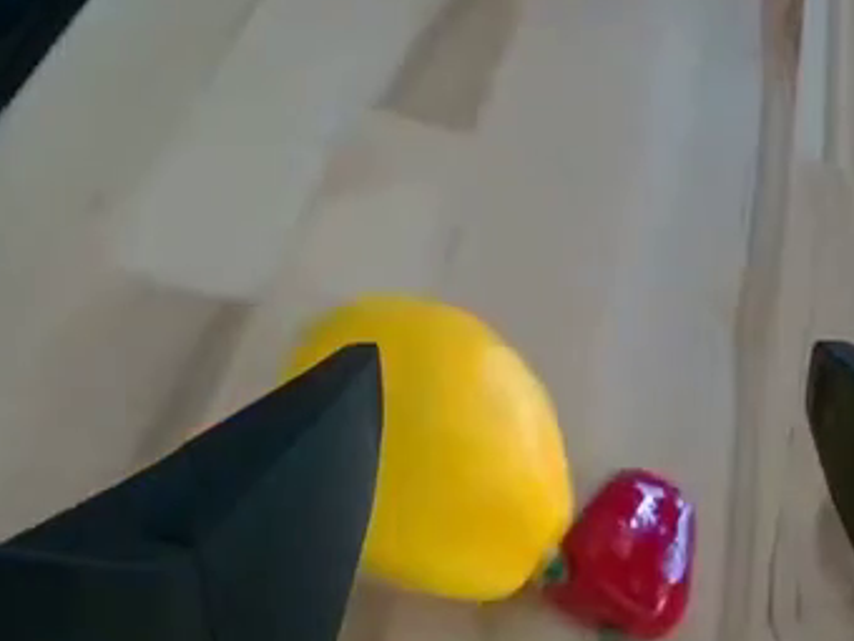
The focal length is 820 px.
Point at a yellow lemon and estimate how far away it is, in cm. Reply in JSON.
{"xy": [475, 491], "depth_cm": 14.8}
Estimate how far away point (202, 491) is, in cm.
6.5
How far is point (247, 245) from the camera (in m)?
0.21
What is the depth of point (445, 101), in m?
0.25
